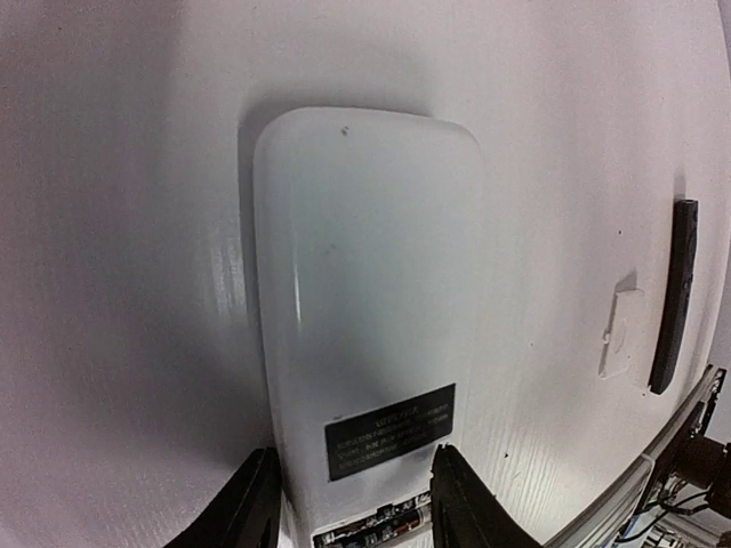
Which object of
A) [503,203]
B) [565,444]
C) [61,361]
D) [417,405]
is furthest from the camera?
[565,444]

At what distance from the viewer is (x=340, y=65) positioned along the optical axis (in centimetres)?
8.6

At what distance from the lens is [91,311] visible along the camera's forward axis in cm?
6.9

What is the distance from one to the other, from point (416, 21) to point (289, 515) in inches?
5.53

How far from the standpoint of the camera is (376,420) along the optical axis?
0.09 metres

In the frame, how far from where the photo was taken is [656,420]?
28.6cm

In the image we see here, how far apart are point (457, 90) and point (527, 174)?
0.131 ft

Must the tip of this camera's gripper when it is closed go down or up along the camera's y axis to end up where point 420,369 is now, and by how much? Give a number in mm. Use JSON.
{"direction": "up", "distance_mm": 29}

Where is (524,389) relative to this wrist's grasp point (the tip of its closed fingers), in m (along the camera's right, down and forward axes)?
(0.070, -0.002, 0.051)

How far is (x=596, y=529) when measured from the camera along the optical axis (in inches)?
9.51

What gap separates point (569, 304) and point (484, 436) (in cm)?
6.6

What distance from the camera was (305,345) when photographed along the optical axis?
0.243 ft

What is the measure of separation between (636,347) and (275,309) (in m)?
0.24

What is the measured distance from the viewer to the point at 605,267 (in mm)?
161

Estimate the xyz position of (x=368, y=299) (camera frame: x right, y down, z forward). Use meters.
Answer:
(0.003, 0.007, 0.079)

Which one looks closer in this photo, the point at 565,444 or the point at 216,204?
the point at 216,204

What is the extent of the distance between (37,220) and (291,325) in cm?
5.8

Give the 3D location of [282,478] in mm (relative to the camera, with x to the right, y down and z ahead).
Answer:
(-18, 53, 87)

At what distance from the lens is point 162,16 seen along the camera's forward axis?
6.5 centimetres

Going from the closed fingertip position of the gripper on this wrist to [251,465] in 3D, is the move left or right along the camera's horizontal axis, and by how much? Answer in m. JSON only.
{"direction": "left", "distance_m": 0.024}

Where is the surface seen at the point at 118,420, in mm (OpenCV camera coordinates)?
(-56, 36, 75)

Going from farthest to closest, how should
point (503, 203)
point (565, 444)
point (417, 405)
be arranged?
point (565, 444)
point (503, 203)
point (417, 405)

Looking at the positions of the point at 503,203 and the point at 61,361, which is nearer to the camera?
the point at 61,361

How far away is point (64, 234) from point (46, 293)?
0.044ft

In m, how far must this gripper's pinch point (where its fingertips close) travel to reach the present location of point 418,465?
0.02

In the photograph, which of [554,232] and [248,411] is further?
[554,232]

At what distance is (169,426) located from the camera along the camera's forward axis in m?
0.08
